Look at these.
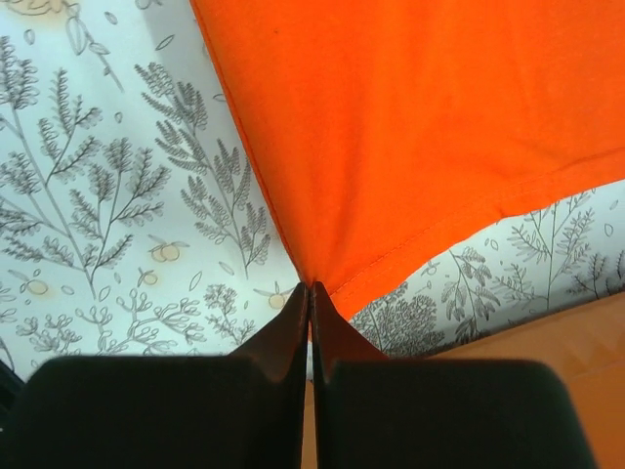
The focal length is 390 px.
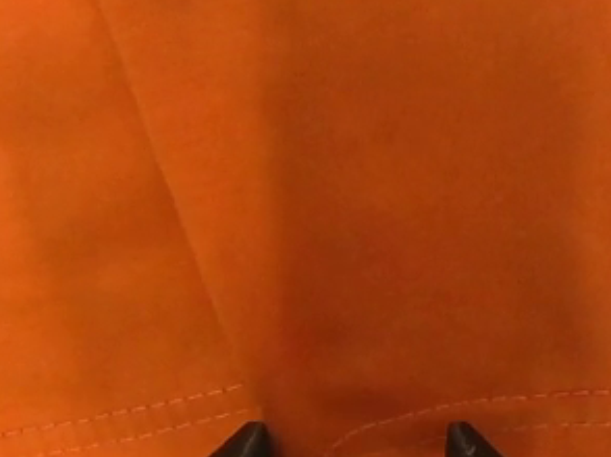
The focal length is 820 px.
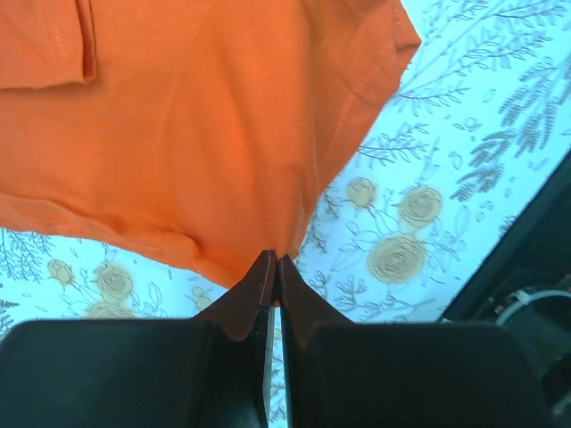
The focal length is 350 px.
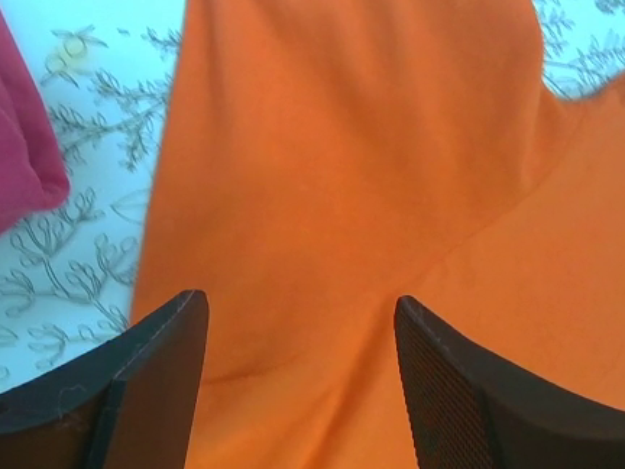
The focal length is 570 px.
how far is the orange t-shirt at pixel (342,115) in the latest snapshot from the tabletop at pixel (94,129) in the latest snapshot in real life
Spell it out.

Three inches

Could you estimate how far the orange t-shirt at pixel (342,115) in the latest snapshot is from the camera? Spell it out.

Eight inches

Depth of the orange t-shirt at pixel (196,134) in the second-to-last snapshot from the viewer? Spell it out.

Eight inches

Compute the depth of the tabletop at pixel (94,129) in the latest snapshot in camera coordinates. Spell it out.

Eight inches

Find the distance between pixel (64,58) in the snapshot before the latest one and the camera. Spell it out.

Seven inches

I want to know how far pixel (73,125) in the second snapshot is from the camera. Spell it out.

Five inches

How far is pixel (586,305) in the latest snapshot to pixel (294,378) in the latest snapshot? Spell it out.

Five inches

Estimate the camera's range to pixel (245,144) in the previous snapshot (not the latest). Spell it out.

Seven inches

